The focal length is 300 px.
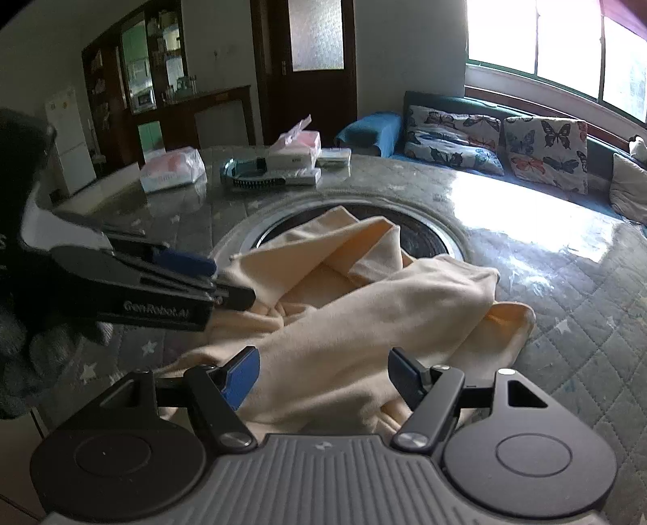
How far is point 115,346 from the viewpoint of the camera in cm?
24.3

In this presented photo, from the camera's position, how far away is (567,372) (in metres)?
0.193

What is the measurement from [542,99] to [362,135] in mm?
1912

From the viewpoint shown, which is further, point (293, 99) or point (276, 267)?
point (293, 99)

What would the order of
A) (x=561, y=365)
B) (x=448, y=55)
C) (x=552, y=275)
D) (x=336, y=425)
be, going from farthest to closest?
(x=448, y=55) > (x=552, y=275) > (x=561, y=365) > (x=336, y=425)

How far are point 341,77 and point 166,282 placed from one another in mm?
2547

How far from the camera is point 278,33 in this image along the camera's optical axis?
1.957 metres

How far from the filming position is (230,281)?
219mm

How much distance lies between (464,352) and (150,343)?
283 millimetres

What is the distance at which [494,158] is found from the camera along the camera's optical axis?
4.835 ft

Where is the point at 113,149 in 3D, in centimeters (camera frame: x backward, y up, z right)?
(-323.2, 188.8, -303.7)

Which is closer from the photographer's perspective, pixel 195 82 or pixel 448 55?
pixel 448 55

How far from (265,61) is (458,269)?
8.590ft

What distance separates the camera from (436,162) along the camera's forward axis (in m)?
1.522

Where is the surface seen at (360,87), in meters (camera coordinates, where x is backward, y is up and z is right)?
(-1.871, 1.419, 0.270)

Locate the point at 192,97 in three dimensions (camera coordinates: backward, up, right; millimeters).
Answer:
(-1952, 1500, -1076)

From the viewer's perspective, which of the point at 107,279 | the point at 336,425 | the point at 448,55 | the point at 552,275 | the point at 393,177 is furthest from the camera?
the point at 448,55

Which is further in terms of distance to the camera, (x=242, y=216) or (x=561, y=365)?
(x=242, y=216)

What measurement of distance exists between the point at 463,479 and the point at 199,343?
0.225m

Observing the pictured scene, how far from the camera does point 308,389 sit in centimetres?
18.6

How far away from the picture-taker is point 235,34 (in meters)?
1.864

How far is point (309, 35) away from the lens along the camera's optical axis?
1984 millimetres

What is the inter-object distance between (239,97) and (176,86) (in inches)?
27.97
